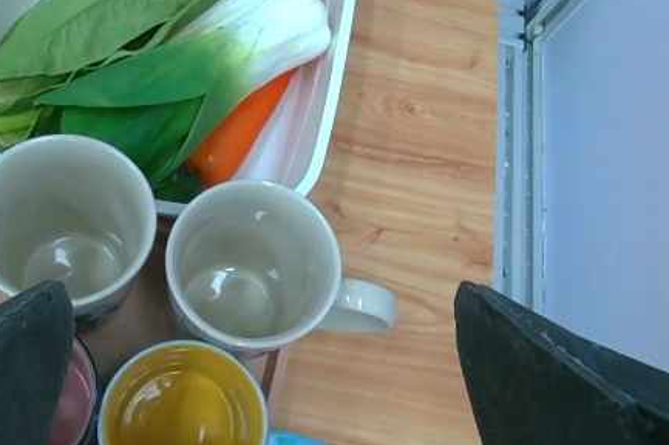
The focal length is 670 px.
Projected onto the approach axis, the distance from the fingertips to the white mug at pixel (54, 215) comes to 0.19 m.
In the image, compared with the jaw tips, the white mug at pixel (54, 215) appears higher.
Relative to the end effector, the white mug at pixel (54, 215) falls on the left.
